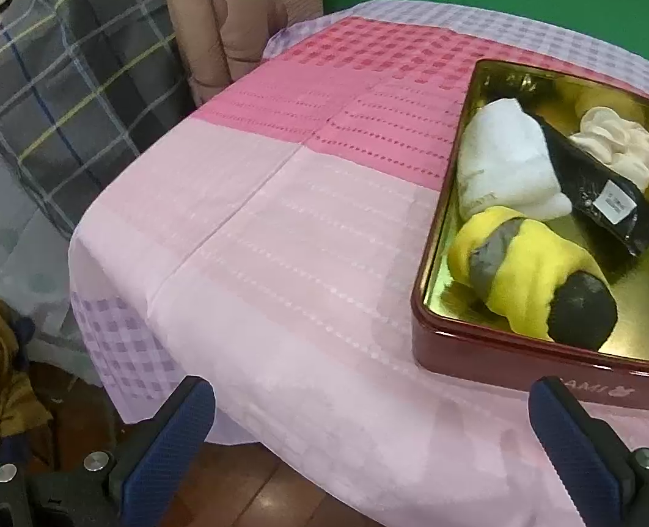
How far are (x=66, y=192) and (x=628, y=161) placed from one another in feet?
2.820

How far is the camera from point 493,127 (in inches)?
7.91

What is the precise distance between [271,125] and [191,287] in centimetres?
16.9

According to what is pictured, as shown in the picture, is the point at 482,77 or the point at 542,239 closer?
the point at 542,239

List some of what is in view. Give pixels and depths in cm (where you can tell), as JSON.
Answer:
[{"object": "cream scrunchie", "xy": [619, 142], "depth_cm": 18.8}, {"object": "white cloth roll", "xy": [503, 160], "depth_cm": 19.1}, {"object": "plaid cloth", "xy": [69, 75]}, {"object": "black packet", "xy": [601, 189], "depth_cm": 18.2}]

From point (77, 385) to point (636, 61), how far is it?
1406 mm

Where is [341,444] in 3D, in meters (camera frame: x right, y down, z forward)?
(0.006, 0.082, 0.157)

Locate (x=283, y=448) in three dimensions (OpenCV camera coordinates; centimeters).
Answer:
(-2.2, 8.9, 16.6)

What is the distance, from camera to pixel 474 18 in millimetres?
427

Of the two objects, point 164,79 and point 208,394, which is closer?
point 208,394

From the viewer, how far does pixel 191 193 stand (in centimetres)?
28.5

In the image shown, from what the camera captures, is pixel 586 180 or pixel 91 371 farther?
pixel 91 371

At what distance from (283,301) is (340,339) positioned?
0.040 metres

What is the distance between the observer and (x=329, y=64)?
0.382 meters

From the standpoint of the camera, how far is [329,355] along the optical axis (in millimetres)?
184

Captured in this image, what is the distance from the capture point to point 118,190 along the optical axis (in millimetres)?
317

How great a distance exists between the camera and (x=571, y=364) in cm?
11.8

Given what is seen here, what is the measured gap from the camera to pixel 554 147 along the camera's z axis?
0.207 metres
